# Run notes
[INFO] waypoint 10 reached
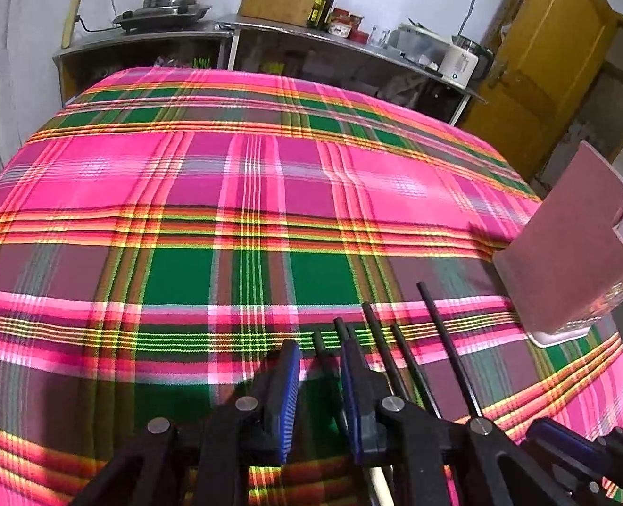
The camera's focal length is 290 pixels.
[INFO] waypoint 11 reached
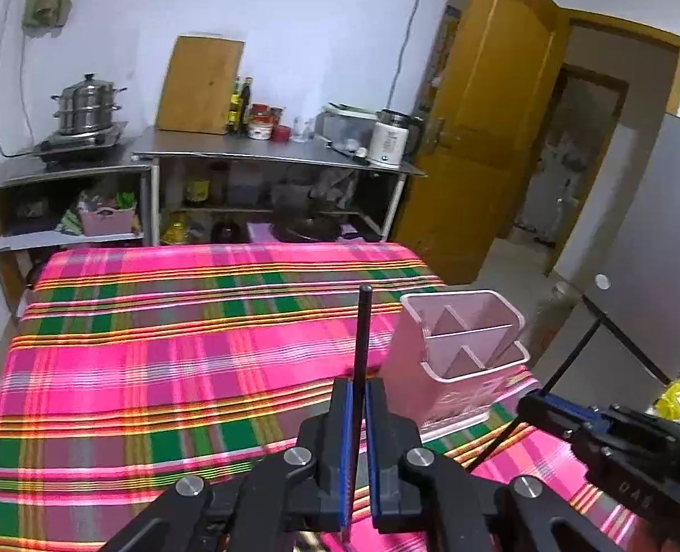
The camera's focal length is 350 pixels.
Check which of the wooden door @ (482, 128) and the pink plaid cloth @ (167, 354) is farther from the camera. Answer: the wooden door
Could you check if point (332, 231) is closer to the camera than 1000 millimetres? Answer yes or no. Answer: No.
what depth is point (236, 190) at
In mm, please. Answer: It's roughly 1530 millimetres from the lens.
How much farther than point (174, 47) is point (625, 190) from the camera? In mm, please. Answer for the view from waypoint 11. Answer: 914 millimetres.
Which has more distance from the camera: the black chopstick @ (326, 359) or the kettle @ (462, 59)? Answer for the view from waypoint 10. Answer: It's the kettle.
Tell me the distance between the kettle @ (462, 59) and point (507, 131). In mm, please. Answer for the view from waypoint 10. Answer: Estimated: 623 millimetres.
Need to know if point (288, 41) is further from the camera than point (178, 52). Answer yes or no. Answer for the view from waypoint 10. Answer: Yes.
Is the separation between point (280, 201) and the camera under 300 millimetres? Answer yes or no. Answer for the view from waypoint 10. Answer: Yes.
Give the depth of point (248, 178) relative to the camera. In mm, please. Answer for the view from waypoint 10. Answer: The depth is 203 millimetres.
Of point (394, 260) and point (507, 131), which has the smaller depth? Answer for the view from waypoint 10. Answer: Point (394, 260) is the nearer one.
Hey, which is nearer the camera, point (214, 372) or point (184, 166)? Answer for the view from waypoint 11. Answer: Point (214, 372) is closest.
